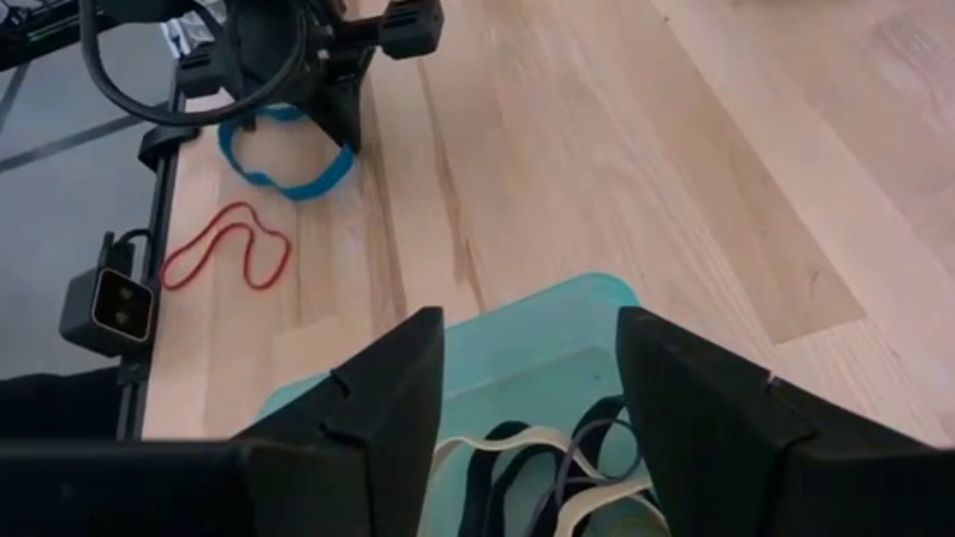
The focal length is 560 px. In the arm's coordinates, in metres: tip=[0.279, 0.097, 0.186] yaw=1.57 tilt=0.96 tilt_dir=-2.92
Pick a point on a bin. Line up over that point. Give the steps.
Bin: pixel (523, 325)
Going straight down, the gripper lands at: (609, 472)
Gap right in the image ~ -0.037 m
Gap up in the image ~ 0.076 m
Image right, in the arm's axes = (cos(yaw), sin(yaw)) = (cos(1.57), sin(1.57)) = (0.001, 1.000)
Image up, in the arm's axes = (-sin(yaw), cos(yaw)) = (-1.000, 0.001)
Move = gap right * image right + gap up * image up = -0.037 * (0.001, 1.000) + 0.076 * (-1.000, 0.001) = (-0.076, -0.037) m
Goal = tip + move = (0.279, 0.097) + (-0.076, -0.037) = (0.203, 0.060) m
Distance to move = sqrt((-0.076)**2 + (-0.037)**2) = 0.085 m
Lined up to begin with (within 0.02 m)? 0.085 >= 0.02, so no
